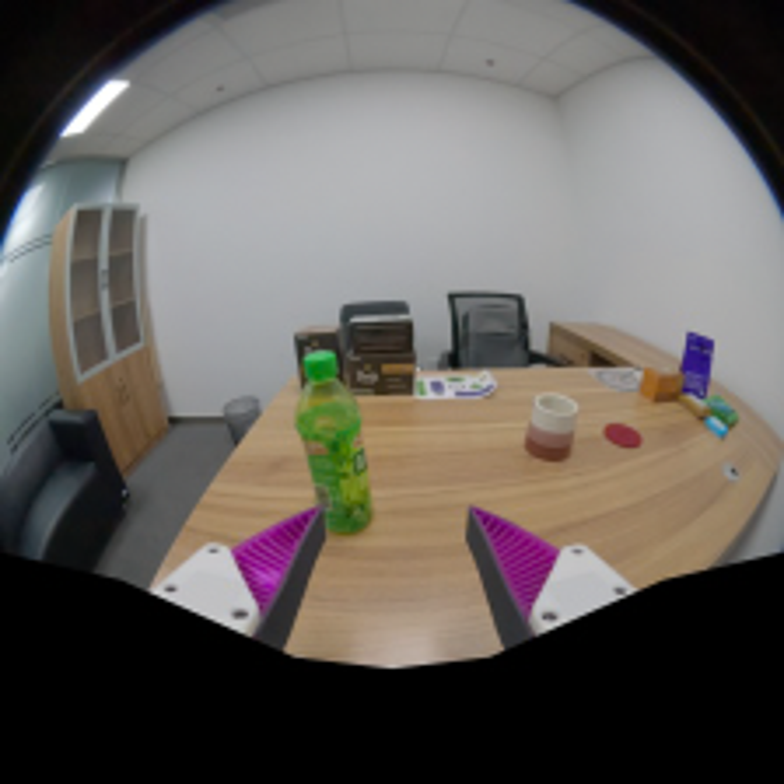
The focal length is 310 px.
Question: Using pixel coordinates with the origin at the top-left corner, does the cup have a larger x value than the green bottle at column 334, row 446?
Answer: yes

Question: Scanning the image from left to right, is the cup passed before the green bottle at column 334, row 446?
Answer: no

